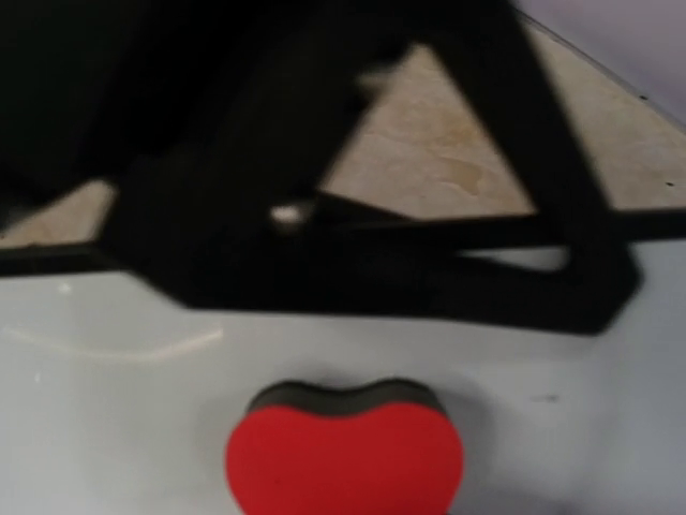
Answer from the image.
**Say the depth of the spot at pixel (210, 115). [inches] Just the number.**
2.6

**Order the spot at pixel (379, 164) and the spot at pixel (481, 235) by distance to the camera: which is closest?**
spot at pixel (481, 235)

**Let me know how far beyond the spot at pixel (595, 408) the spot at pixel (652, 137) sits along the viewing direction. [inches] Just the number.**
12.3

